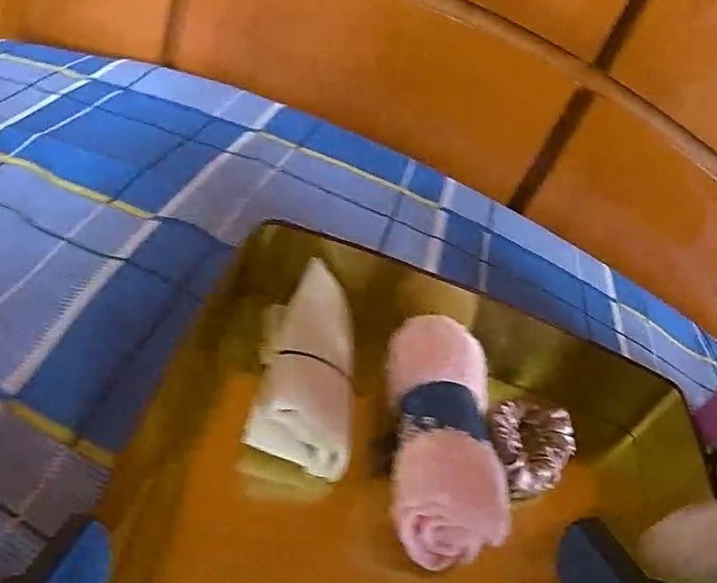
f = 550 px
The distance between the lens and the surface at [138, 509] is 7.1 in.
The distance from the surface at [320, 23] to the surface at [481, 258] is 10.3 in.
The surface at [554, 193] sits 19.9 in from the camera.
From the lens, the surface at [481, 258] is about 16.4 in away.
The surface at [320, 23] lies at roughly 18.2 in from the camera.
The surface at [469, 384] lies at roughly 10.0 in from the camera.
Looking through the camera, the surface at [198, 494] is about 8.0 in away.
